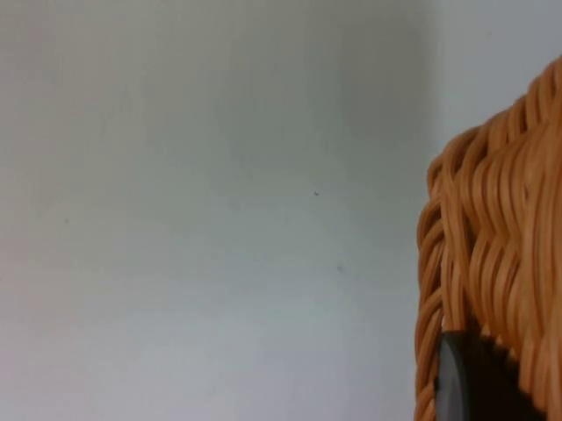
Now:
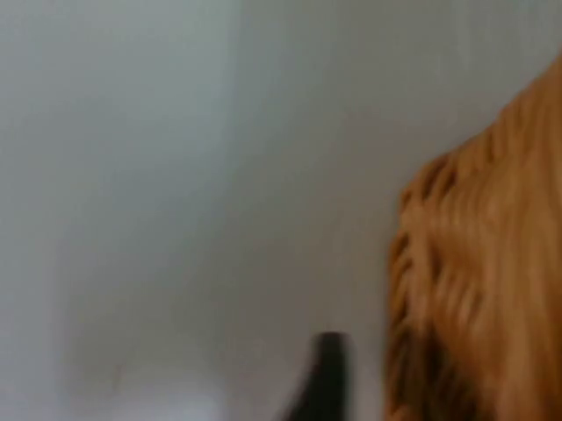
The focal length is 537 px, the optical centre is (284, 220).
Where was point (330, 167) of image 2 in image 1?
[186, 69]
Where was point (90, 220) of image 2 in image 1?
[91, 78]
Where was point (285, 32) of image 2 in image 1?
[164, 16]
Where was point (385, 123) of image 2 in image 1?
[211, 53]
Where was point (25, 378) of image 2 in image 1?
[69, 129]
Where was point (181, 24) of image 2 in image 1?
[123, 12]
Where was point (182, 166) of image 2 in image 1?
[124, 62]
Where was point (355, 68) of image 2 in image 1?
[195, 31]
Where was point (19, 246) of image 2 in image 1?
[67, 83]
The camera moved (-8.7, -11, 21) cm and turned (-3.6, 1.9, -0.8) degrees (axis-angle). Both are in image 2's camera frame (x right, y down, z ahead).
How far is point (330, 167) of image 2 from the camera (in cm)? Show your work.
Match in image 1: (186, 69)
Lens distortion: small
Without the rotation = (186, 69) rotated by (3.6, -1.9, 0.8) degrees = (168, 29)
Shift in x = 168 - 330 = -162 px
Pixels from centre = 168 - 284 = -116 px
Depth = (focal length · move right - pixels from centre · move ahead) / shift = (537 · (-8.7) - (-116) · 21) / (-162) = (-4671.9 - (-2436)) / (-162) = -2235.9 / (-162) = 13.8 cm
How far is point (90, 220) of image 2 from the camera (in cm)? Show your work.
Match in image 1: (91, 78)
Lens distortion: small
Without the rotation = (91, 78) rotated by (3.6, -1.9, 0.8) degrees = (69, 36)
Shift in y = 36 - 220 = -184 px
Pixels from centre = 36 - 220 = -184 px
Depth = (focal length · move down - pixels from centre · move ahead) / shift = (537 · (-11) - (-184) · 21) / (-184) = (-5907 - (-3864)) / (-184) = -2043 / (-184) = 11.1 cm
